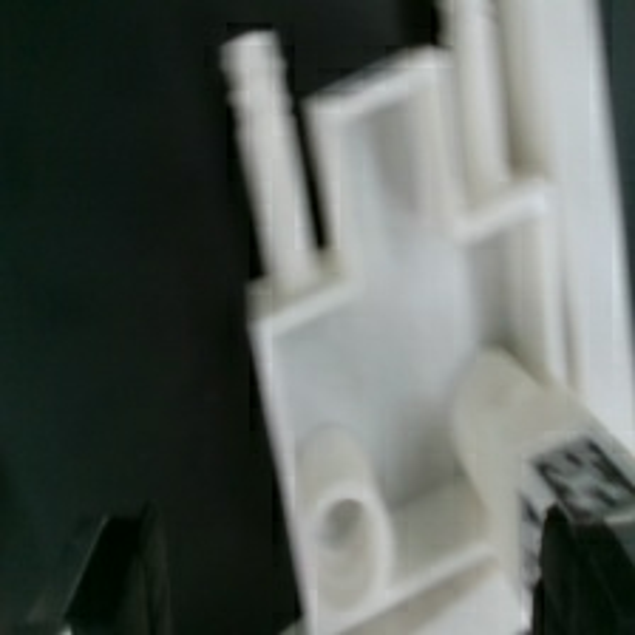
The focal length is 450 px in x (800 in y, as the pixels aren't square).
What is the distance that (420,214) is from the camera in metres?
0.171

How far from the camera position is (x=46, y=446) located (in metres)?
0.164

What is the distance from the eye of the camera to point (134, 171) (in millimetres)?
153

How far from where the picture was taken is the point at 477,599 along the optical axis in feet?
0.551

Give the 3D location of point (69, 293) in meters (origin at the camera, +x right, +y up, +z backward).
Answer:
(-0.088, 0.004, -0.156)

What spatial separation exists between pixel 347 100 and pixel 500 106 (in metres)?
0.057

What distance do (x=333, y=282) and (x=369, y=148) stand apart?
35 mm

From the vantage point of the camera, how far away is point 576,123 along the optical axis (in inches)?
5.79

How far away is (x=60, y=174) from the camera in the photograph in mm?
150

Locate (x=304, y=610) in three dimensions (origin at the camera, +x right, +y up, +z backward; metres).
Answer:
(-0.008, -0.073, -0.194)

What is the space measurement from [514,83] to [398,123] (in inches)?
1.55

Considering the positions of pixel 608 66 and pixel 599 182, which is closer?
pixel 599 182

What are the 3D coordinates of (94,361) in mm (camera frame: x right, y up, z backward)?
(-82, -10, -161)

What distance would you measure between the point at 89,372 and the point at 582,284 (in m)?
0.175

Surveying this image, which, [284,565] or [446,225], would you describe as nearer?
[446,225]

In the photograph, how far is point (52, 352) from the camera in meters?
0.159

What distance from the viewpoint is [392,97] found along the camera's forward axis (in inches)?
5.69

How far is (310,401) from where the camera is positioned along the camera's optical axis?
0.576 ft

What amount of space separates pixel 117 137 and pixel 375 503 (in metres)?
0.113

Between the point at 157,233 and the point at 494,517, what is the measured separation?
5.38 inches

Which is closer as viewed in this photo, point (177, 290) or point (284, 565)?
point (177, 290)
